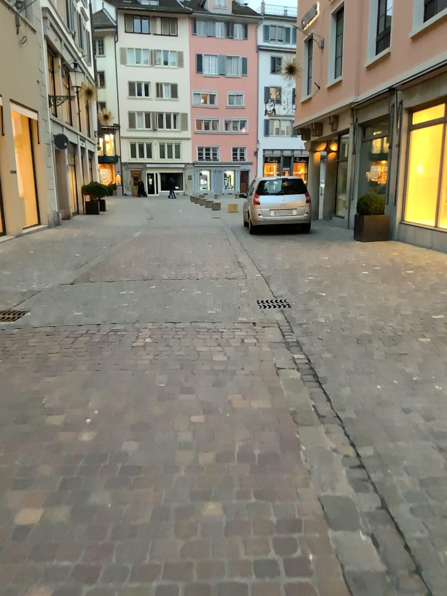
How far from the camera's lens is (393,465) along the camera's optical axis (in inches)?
91.0

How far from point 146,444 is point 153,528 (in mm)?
636

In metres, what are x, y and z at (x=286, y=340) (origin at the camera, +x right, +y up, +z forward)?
(0.52, -0.39, 4.05)

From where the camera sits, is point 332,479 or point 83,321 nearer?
point 332,479

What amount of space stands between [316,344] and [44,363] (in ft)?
6.83

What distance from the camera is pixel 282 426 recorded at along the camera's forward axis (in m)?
2.70

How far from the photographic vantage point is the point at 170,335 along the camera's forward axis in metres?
4.20

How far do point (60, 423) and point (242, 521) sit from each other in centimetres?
126

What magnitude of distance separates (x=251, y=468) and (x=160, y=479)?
42cm

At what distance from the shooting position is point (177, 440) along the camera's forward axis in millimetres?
2547

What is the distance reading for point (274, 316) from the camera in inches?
182

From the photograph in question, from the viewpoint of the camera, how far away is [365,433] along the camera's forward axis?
8.57ft

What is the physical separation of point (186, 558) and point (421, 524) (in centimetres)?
92

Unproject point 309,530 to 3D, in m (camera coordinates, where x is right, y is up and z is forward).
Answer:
(0.33, -0.90, 1.87)

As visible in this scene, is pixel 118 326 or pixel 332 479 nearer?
pixel 332 479

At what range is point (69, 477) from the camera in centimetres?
223

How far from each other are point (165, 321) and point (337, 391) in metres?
1.91

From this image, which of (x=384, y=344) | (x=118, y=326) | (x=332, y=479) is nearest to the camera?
(x=332, y=479)

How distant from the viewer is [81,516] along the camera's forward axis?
1.97m

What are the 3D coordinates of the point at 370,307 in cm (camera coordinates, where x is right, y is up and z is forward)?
(142, -15, 478)

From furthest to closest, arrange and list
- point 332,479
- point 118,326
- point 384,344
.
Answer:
point 118,326, point 384,344, point 332,479

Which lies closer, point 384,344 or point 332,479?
point 332,479

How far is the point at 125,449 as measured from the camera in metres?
2.46
